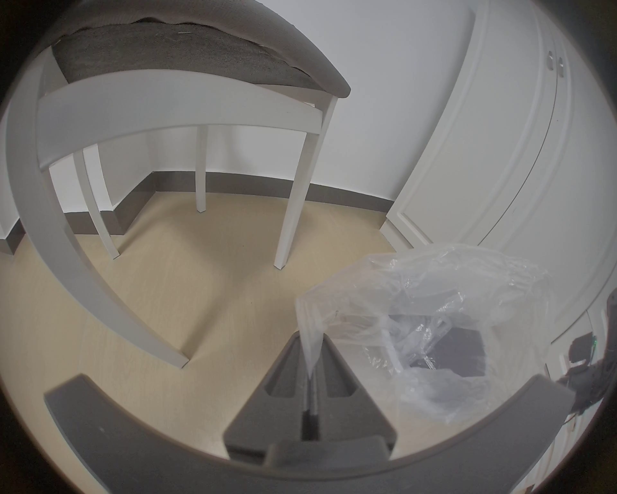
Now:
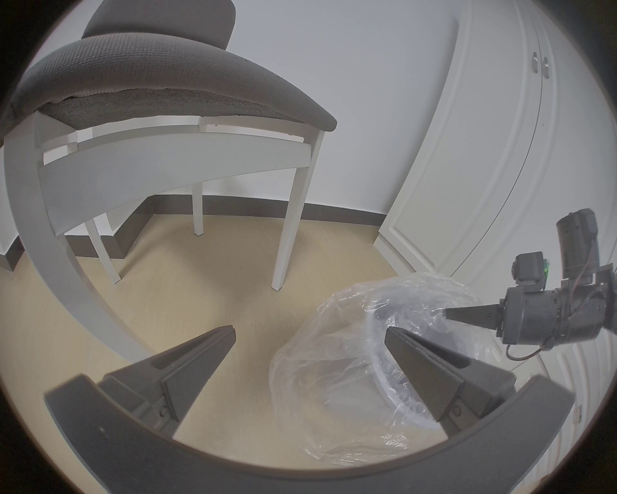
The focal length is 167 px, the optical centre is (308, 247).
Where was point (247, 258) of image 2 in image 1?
[249, 235]
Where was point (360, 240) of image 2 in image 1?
[367, 224]
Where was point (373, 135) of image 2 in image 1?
[385, 117]
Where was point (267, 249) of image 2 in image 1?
[271, 228]
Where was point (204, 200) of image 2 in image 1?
[207, 177]
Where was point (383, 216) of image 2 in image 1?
[390, 202]
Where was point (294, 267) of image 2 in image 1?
[298, 247]
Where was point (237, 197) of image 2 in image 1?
[242, 174]
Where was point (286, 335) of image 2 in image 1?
[287, 315]
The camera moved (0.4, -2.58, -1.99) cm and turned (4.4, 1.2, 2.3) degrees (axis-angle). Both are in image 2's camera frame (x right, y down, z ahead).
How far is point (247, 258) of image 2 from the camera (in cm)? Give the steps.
Same point in image 1: (249, 235)
Lens distortion: small
Without the rotation = (249, 235) rotated by (-4.4, -1.2, -2.3) degrees = (245, 250)
Disparity in y = 250 − 258 = -8 px, too small to triangulate
Depth by eye ≈ 54.5 cm
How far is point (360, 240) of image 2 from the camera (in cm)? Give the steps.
Same point in image 1: (367, 224)
Lens distortion: small
Without the rotation = (367, 224) rotated by (-4.4, -1.2, -2.3) degrees = (362, 235)
Disparity in y = 235 − 240 = -5 px, too small to triangulate
Depth by eye ≈ 86.0 cm
